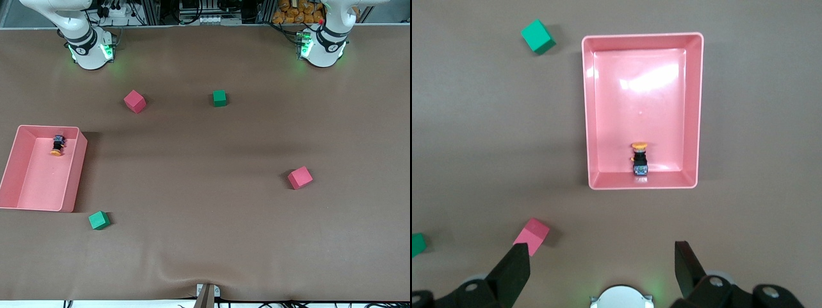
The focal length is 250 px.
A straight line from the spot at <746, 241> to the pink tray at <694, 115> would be 39.7 centimetres long.
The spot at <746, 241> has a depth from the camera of 68.4 centimetres.
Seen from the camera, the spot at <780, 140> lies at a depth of 61.9 centimetres.
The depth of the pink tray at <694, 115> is 55.6 centimetres.
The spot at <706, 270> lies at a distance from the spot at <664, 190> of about 27.6 centimetres.
